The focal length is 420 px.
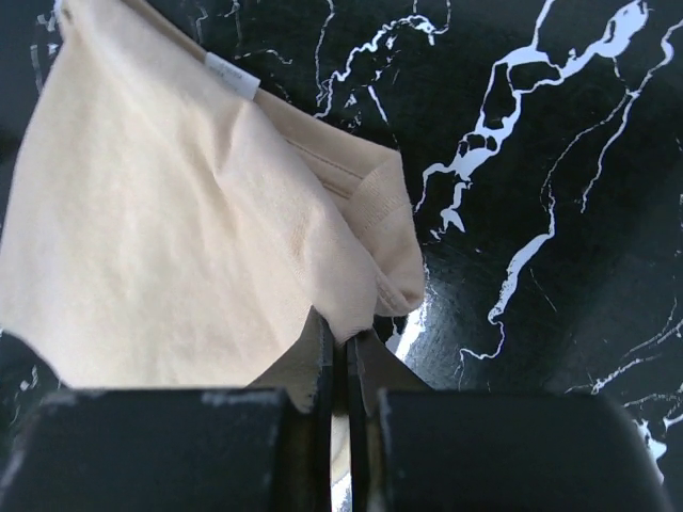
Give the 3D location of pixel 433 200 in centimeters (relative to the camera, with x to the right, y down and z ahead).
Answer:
(4.1, -2.8, 19.3)

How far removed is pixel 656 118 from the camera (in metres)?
0.162

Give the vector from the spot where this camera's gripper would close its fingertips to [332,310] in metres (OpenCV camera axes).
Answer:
(-0.002, -0.004, -0.024)

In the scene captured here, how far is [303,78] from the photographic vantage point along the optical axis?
19.5 cm

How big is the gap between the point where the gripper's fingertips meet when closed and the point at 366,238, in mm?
41

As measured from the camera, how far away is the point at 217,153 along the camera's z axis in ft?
0.604

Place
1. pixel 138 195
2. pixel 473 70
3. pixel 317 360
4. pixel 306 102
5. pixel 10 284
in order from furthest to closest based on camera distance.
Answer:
pixel 10 284, pixel 138 195, pixel 306 102, pixel 473 70, pixel 317 360

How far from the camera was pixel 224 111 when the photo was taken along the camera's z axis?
0.181m

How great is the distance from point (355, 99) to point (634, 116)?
0.114 metres

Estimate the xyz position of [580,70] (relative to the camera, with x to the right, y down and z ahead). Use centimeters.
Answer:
(9.3, -7.6, 16.5)

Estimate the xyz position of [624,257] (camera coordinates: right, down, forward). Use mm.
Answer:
(120, -1, 177)

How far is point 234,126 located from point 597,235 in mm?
163

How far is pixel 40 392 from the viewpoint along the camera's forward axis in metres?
0.307

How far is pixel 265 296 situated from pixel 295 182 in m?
0.067

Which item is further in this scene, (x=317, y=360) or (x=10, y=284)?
(x=10, y=284)

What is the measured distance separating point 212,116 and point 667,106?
0.603 ft

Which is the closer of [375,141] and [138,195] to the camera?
[375,141]

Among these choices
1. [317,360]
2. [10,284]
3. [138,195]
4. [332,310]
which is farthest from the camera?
[10,284]

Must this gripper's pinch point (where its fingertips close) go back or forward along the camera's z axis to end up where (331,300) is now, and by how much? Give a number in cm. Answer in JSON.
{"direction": "back", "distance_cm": 2.1}

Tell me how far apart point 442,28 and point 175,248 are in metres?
0.164

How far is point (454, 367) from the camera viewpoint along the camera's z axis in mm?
212

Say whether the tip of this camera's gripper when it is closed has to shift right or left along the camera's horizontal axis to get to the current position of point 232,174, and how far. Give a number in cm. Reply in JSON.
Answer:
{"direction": "left", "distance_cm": 4.7}

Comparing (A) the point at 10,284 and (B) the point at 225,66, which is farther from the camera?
(A) the point at 10,284

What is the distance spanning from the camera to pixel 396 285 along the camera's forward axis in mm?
165

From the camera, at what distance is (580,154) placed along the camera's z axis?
0.172 metres

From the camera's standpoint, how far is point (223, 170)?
18.3cm

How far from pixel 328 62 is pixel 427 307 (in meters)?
0.125
